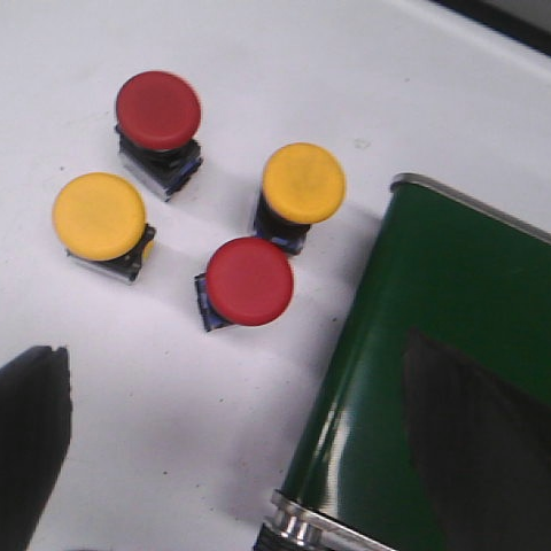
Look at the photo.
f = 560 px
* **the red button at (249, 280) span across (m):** 0.037
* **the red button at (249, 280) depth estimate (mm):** 237
